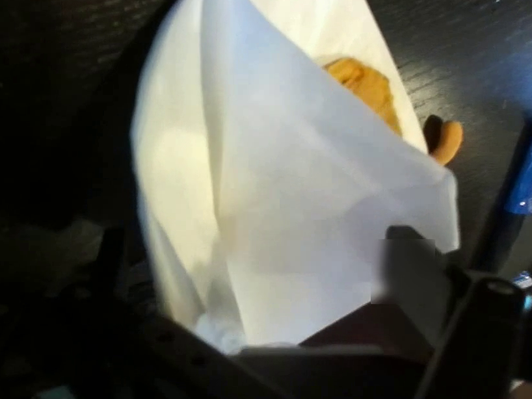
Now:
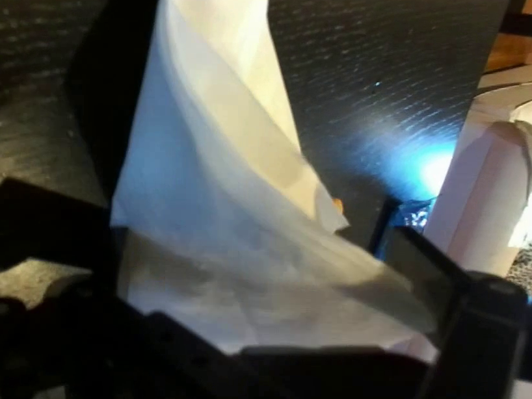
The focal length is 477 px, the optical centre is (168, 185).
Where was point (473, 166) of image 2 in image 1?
out of view
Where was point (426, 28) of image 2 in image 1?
out of view
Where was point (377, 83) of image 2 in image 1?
out of view
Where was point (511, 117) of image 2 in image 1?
out of view
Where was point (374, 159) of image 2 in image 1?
[503, 80]
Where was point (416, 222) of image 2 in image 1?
out of view
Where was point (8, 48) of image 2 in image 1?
[135, 23]
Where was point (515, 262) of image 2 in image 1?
out of view
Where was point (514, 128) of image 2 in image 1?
out of view
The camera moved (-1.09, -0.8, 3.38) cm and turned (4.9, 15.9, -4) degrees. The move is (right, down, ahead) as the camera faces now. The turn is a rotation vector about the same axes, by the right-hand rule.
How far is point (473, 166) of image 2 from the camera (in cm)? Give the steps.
In image 1: out of view, so can't triangulate
Depth ≈ 162.6 cm
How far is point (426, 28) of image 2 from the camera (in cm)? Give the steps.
In image 1: out of view, so can't triangulate
Depth ≈ 25.8 cm
